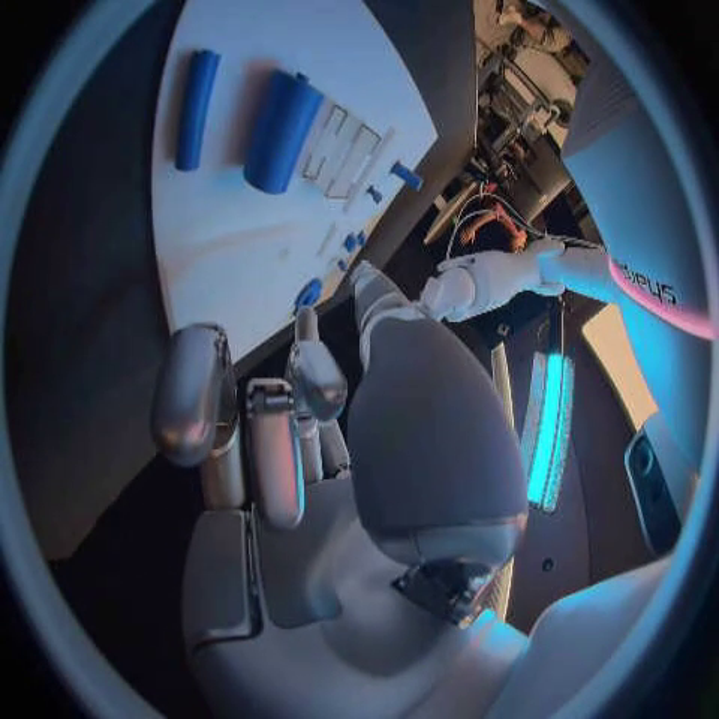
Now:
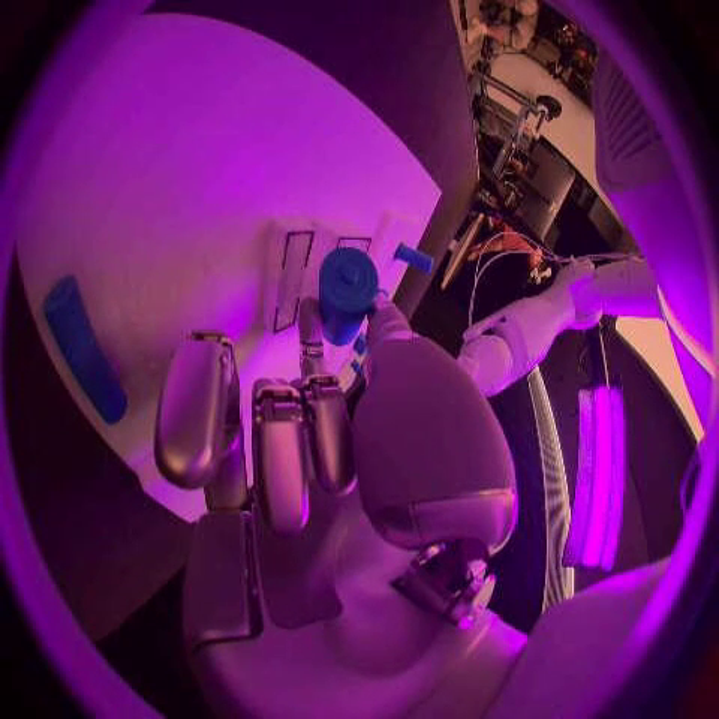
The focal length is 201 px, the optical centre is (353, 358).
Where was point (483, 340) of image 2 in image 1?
[452, 271]
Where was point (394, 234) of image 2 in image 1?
[396, 148]
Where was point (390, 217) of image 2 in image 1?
[394, 135]
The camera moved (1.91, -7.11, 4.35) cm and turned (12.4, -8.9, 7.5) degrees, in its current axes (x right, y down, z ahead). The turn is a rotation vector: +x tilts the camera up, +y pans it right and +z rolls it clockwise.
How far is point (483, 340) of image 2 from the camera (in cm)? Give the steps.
In image 1: (452, 271)
Lens distortion: too large to triangulate
Depth by eye ≈ 30.3 cm
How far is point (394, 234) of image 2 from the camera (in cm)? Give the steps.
In image 1: (396, 148)
Lens distortion: too large to triangulate
Depth by eye ≈ 20.7 cm
